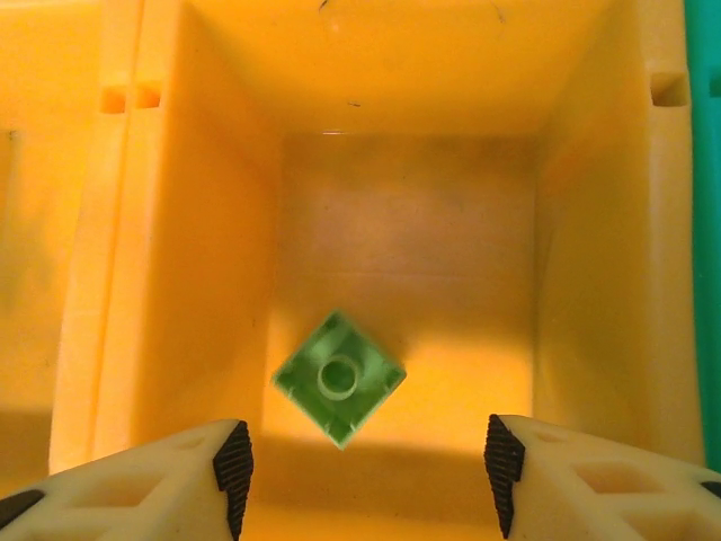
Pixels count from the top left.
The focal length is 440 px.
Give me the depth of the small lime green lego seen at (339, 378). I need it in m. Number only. 0.141
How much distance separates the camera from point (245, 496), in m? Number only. 0.095
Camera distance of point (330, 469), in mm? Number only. 159
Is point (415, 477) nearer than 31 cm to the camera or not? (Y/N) Y.
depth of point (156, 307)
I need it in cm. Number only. 9.7
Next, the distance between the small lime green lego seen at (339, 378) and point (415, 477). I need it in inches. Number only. 1.9
